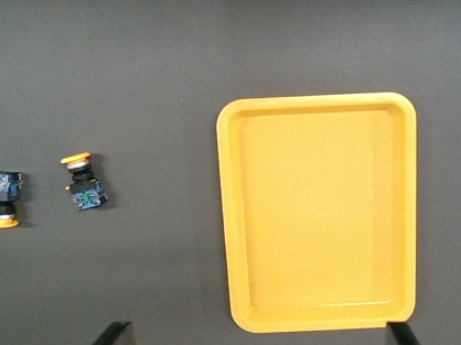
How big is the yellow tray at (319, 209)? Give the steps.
True span ≈ 33.4 cm
Edge pixels: (315, 96), (326, 330)
Apparent span = √((326 − 315)² + (330 − 96)²) = 234 px
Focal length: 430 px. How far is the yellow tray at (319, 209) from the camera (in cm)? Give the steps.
Depth = focal length × true span / apparent span = 430 × 33.4 / 234 = 61.4 cm
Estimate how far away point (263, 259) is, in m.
0.628
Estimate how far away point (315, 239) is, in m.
0.622
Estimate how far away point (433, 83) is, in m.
0.584
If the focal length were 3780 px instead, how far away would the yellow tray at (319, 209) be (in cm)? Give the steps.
Depth = focal length × true span / apparent span = 3780 × 33.4 / 234 = 539.5 cm
